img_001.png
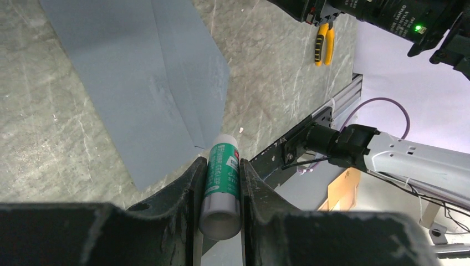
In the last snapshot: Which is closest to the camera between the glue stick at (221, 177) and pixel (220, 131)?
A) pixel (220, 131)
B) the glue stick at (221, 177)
B) the glue stick at (221, 177)
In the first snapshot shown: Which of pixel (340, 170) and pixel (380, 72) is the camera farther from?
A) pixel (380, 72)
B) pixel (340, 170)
B) pixel (340, 170)
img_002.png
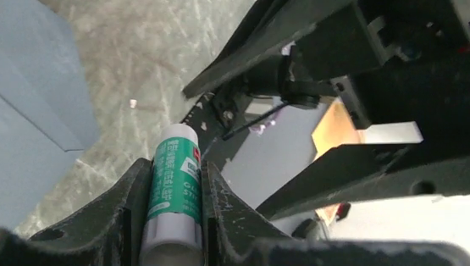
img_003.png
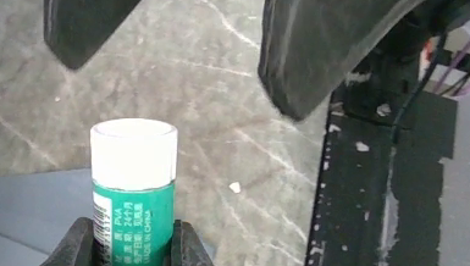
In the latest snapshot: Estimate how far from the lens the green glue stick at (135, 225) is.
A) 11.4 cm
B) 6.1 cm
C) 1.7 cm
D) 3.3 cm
A) 11.4 cm
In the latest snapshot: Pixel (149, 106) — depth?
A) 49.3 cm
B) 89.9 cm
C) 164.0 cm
A) 49.3 cm
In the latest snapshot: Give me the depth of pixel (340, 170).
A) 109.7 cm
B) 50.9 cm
B) 50.9 cm
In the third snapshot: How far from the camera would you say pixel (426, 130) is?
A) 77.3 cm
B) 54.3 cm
B) 54.3 cm
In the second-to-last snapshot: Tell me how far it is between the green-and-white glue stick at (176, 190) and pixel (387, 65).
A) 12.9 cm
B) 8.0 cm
A) 12.9 cm
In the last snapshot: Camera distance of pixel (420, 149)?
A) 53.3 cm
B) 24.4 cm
A) 53.3 cm
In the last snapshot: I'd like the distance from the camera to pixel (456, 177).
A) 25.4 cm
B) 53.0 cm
B) 53.0 cm
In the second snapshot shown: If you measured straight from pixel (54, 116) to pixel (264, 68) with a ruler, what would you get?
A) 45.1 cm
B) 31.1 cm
B) 31.1 cm
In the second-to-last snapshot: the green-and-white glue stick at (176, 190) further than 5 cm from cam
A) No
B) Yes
B) Yes
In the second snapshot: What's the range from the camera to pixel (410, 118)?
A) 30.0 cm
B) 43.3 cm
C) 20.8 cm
C) 20.8 cm
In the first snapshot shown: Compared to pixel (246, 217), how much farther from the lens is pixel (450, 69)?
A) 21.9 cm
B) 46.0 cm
B) 46.0 cm
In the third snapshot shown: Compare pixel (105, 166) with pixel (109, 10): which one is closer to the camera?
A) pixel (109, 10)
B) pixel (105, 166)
B) pixel (105, 166)
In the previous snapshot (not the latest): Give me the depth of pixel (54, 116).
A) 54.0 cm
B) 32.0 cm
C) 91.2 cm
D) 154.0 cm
B) 32.0 cm
